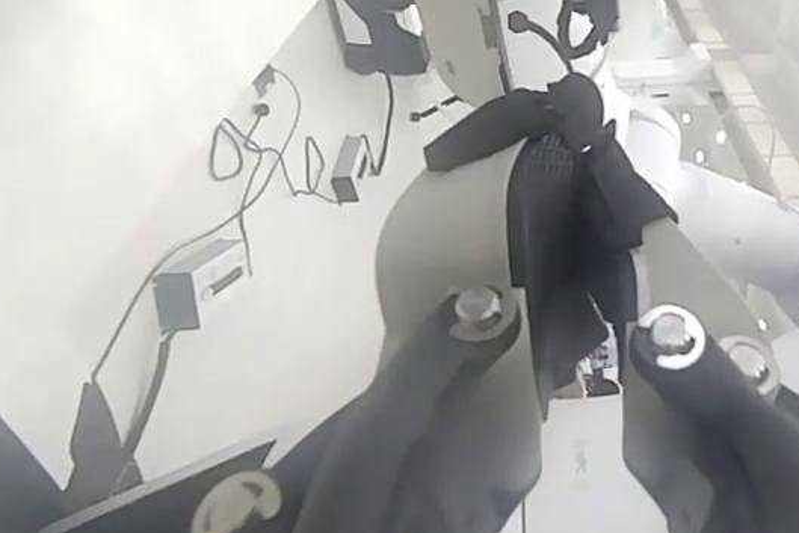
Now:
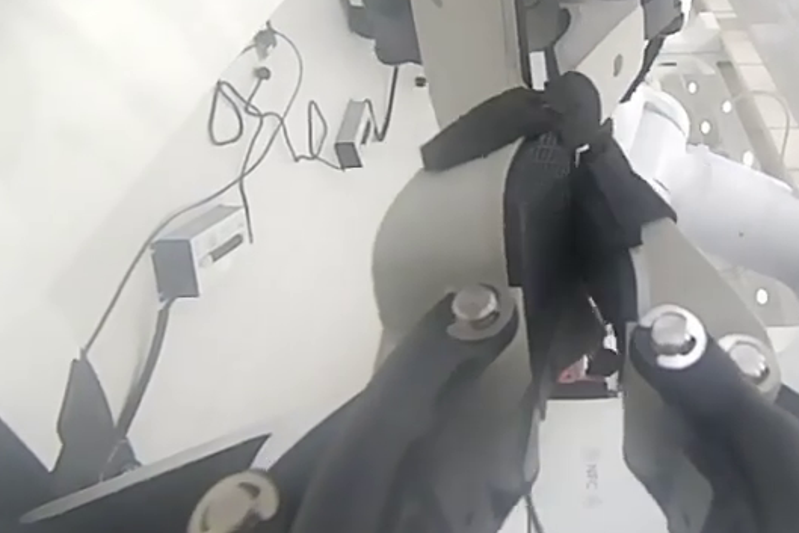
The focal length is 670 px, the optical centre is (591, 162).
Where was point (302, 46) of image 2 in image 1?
[301, 83]
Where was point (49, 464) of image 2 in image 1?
[62, 483]
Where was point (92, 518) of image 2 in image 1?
[103, 532]
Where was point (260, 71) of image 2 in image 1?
[259, 108]
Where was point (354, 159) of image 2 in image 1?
[350, 193]
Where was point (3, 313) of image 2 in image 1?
[47, 306]
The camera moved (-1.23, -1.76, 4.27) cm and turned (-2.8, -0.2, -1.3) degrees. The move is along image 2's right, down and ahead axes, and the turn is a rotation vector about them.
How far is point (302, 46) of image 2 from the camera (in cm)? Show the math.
Same point in image 1: (301, 83)
Lens distortion: small
Corrected for the turn = (301, 83) rotated by (2.8, 0.2, 1.3) degrees = (304, 43)
Parallax in y = 43 − 46 = -3 px, too small to triangulate
Depth by eye ≈ 227.0 cm
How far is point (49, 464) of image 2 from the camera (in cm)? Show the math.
Same point in image 1: (62, 483)
Lens distortion: small
Corrected for the turn = (62, 483) rotated by (2.8, 0.2, 1.3) degrees = (70, 431)
Parallax in y = 431 − 464 = -33 px
Pixels from centre = 431 − 162 = 269 px
Depth = (focal length × move down − pixels from centre × move ahead) / parallax = (670 × (-1.76) − 269 × 4.27) / (-33) = (-1179.2 − 1148.63) / (-33) = -2327.83 / (-33) = 70.5 cm
